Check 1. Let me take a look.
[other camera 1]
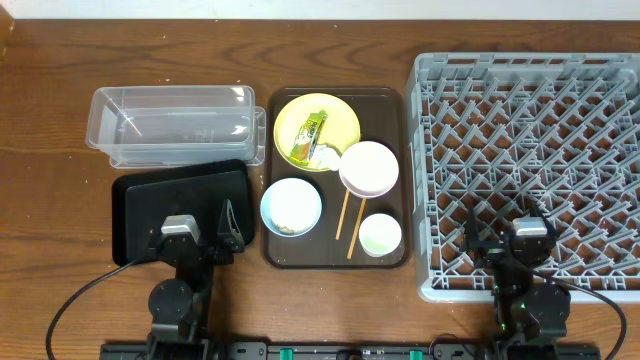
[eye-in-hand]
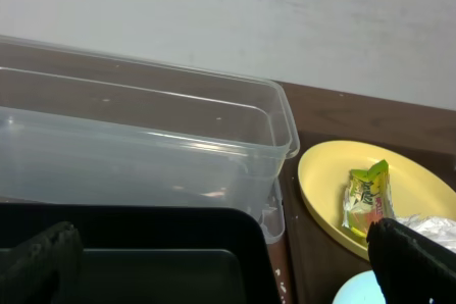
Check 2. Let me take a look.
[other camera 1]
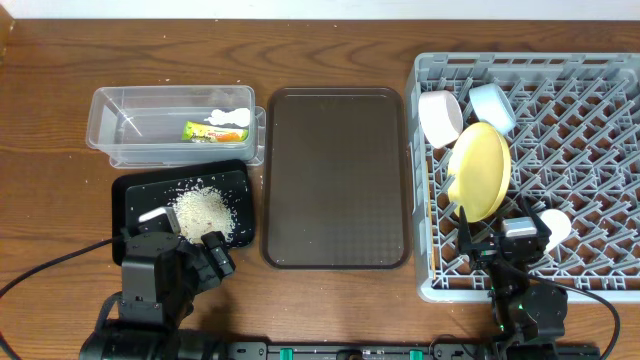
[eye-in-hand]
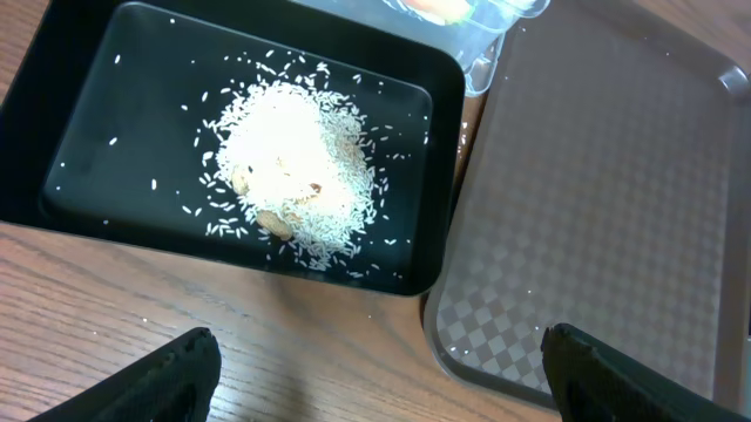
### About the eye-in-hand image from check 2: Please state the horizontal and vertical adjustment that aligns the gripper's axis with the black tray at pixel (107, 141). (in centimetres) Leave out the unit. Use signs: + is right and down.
[-18.2, -0.3]

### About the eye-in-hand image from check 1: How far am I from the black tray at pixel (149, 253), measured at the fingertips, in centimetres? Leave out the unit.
19.8

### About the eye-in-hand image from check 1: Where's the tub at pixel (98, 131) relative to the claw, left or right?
left

